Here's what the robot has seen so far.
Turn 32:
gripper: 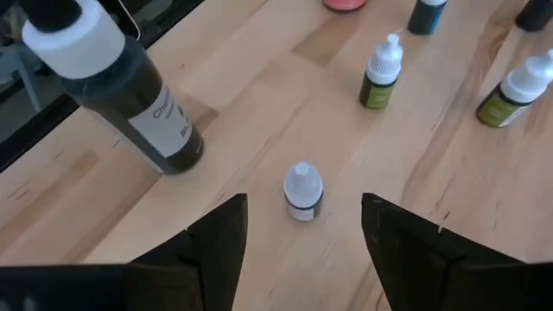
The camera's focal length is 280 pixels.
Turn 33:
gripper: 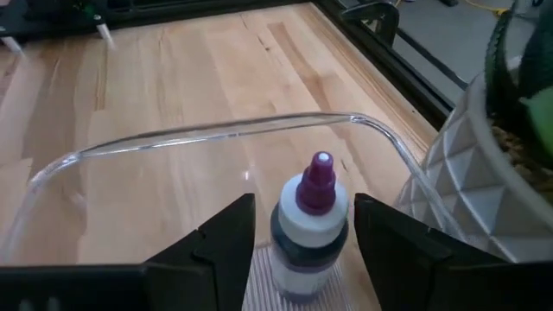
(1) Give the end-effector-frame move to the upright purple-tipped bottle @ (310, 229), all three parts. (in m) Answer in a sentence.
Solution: You'd move 0.000 m right, 0.006 m down and 0.009 m back.
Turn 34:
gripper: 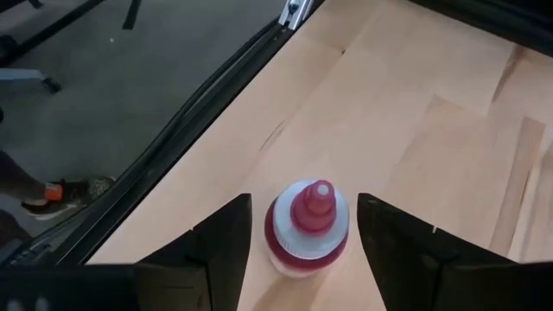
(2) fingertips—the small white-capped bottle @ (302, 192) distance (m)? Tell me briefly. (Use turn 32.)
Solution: Estimated at 0.010 m.
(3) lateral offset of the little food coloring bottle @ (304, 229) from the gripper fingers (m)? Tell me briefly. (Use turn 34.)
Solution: 0.003 m left, more or less.
